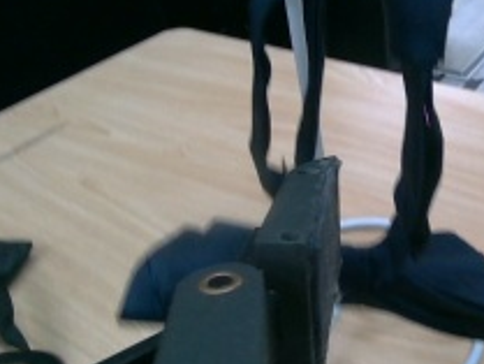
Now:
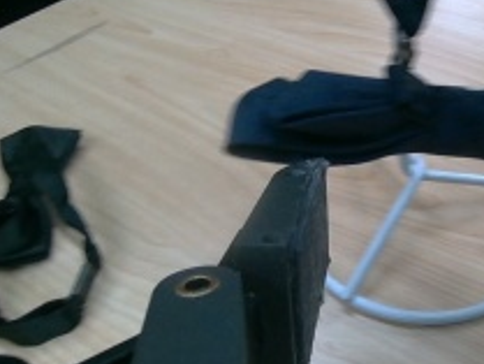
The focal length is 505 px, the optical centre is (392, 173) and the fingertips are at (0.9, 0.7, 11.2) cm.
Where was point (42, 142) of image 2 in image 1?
out of view
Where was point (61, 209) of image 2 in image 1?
[4, 329]
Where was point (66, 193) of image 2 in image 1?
[11, 311]
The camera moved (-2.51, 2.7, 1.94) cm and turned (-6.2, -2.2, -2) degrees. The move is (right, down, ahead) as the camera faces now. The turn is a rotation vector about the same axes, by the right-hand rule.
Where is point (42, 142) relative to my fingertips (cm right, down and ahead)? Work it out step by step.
Match in image 1: out of view, so can't triangulate
Estimated depth: about 27.5 cm
Right of the camera = (x - centre x) * depth / focal length = (42 - 392) * 27.5 / 505 = -19.1 cm
Down from the camera = (y - centre y) * depth / focal length = (142 - 173) * 27.5 / 505 = -1.7 cm
From the fingertips = (right, down, depth) - fingertips = (-19.1, -1.7, 27.5) - (0.9, 0.7, 11.2) = (-20.0, -2.4, 16.3) cm
Between the fingers? no
